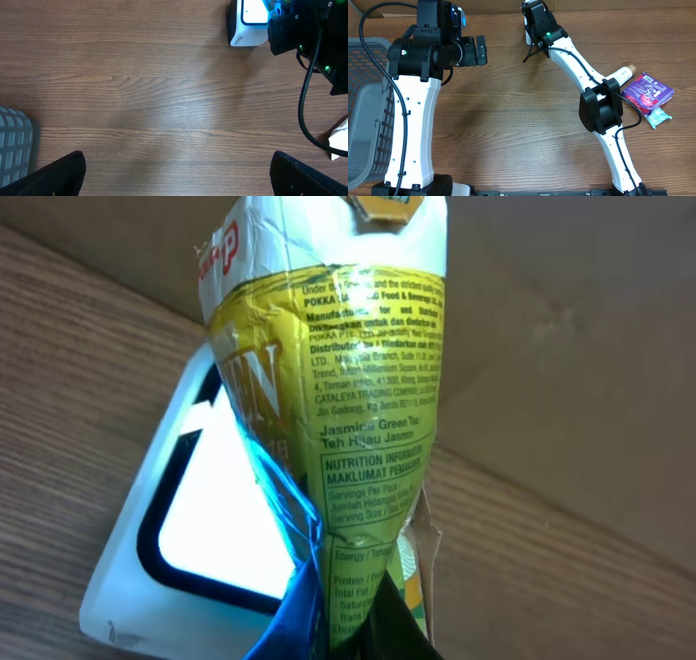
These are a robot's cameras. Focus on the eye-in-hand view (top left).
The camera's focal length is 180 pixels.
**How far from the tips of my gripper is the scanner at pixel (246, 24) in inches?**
15.3 inches

